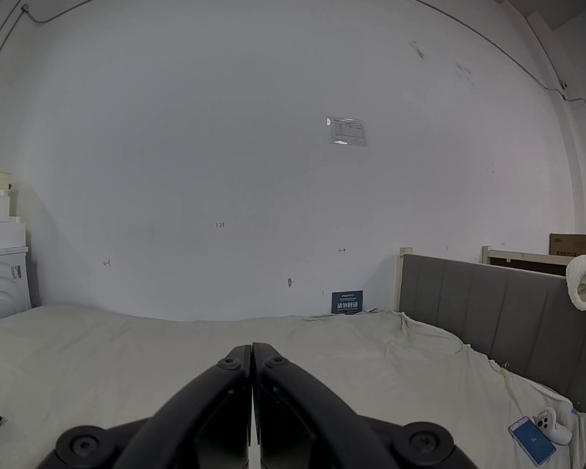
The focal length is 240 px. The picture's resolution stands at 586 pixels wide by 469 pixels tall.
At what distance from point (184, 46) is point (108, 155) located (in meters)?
0.814

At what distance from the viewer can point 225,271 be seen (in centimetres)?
111.5

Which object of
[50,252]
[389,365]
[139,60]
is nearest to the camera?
[389,365]

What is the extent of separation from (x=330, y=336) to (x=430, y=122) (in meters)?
1.455

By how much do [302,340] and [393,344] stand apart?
13.41 inches

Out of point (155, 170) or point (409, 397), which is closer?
point (409, 397)

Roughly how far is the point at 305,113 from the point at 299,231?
63.9 cm

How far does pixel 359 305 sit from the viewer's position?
1237mm

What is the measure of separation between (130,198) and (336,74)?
1369 mm

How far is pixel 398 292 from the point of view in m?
1.190

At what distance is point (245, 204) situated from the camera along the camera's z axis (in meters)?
1.135

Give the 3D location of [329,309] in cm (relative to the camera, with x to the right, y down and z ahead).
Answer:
(19.9, 38.7, 120.8)

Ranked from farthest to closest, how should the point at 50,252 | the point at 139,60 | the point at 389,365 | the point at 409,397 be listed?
1. the point at 139,60
2. the point at 50,252
3. the point at 389,365
4. the point at 409,397

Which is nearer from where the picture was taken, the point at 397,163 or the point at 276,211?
the point at 276,211

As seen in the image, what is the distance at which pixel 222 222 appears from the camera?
1116mm

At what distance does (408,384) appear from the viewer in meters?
0.526

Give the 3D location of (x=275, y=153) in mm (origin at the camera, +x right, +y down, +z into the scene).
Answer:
(-80, -407, 1161)

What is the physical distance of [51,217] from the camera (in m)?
0.925

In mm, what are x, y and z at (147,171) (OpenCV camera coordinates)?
(-735, -336, 1047)

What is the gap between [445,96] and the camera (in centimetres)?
137.6

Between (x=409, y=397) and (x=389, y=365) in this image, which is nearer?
(x=409, y=397)

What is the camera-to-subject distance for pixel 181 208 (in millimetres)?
1080

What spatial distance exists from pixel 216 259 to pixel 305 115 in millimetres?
886
